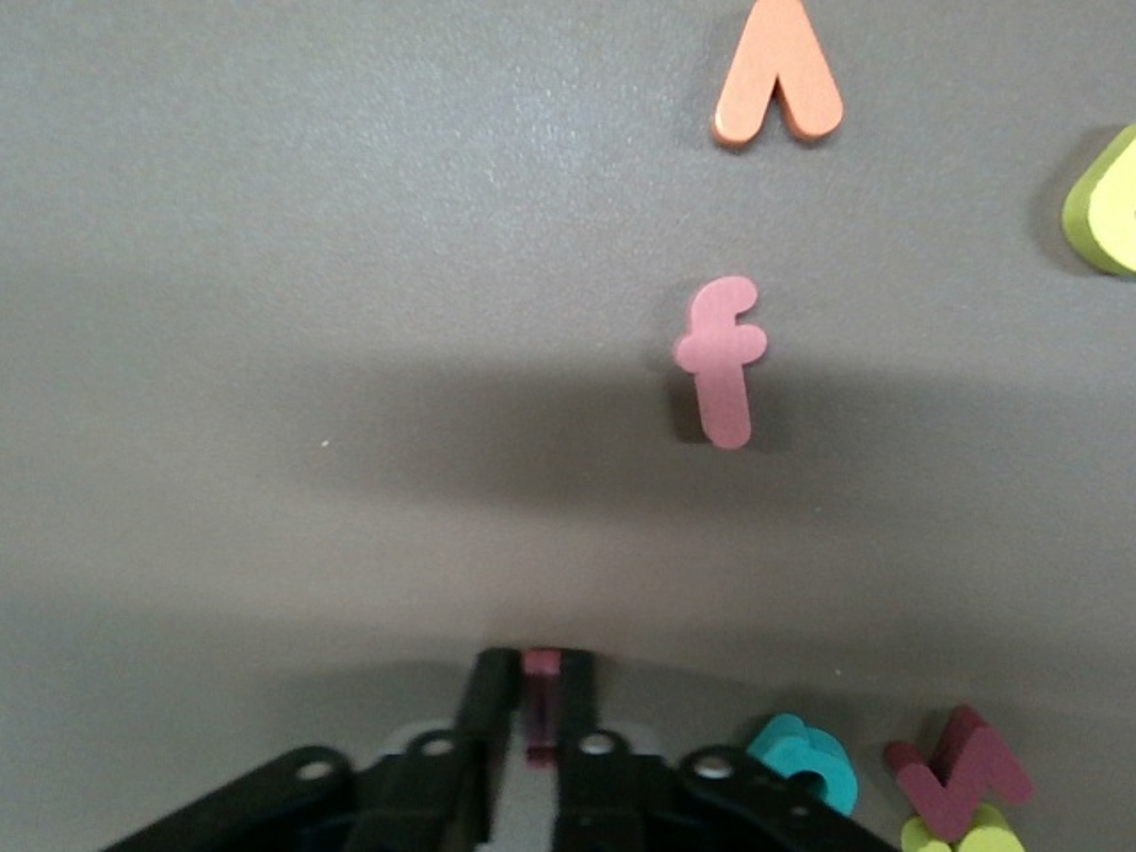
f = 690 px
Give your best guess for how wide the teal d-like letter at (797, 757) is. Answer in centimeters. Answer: 1.1 centimeters
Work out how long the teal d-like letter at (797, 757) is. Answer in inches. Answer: 0.9 inches
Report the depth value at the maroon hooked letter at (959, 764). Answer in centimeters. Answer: 14.9 centimeters
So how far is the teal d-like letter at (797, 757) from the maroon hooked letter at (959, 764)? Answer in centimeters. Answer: 3.5 centimeters
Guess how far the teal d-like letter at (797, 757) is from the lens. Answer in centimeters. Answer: 14.9 centimeters
